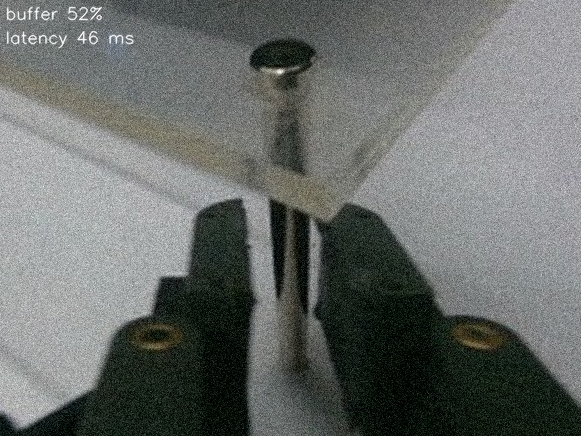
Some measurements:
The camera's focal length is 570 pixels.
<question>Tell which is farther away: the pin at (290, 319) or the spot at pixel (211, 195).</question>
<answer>The spot at pixel (211, 195)</answer>
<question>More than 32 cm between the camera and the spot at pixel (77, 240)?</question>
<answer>No</answer>
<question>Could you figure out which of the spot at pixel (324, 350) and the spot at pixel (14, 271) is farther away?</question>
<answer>The spot at pixel (14, 271)</answer>
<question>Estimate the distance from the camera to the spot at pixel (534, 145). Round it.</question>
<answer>About 14 cm</answer>
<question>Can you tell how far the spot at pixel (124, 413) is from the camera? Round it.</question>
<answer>About 6 cm</answer>
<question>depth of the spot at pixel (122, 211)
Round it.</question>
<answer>About 15 cm</answer>
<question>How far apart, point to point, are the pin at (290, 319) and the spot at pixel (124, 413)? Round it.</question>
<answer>About 4 cm</answer>
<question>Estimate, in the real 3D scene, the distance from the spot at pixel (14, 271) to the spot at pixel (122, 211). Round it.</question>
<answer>About 3 cm</answer>
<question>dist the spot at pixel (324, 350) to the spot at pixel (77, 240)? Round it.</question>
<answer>About 8 cm</answer>
